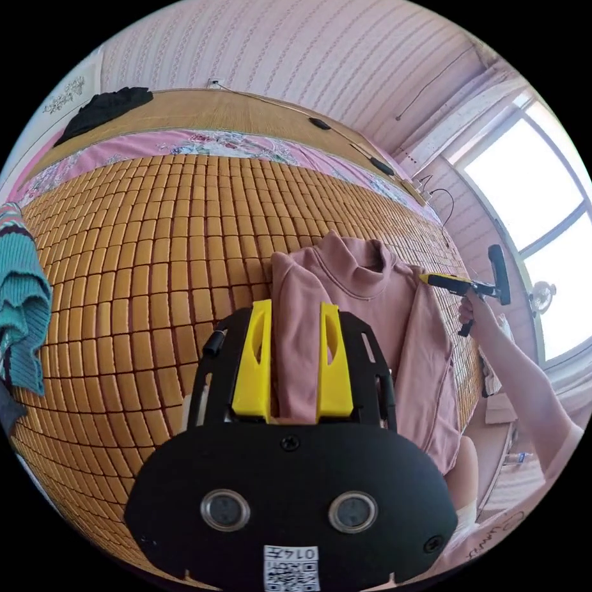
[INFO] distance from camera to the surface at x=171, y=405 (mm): 148
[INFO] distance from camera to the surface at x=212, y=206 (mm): 274
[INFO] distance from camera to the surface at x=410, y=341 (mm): 329
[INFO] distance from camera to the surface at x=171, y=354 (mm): 171
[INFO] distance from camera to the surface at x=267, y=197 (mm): 335
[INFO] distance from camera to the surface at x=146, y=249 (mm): 199
